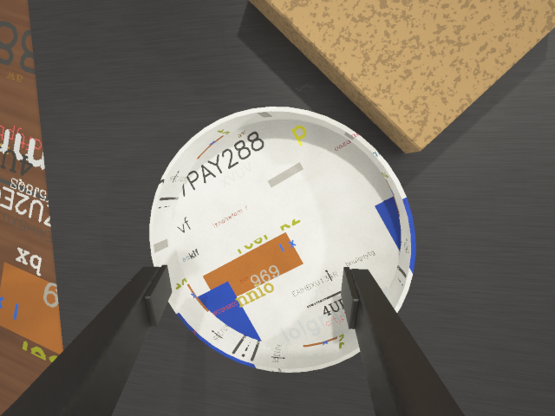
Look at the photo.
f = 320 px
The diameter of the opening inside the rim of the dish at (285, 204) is 13.0 centimeters.
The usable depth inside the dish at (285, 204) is 2.0 centimeters.
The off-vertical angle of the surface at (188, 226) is 90 degrees.
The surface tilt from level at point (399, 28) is 0 degrees.
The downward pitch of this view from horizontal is 76 degrees.
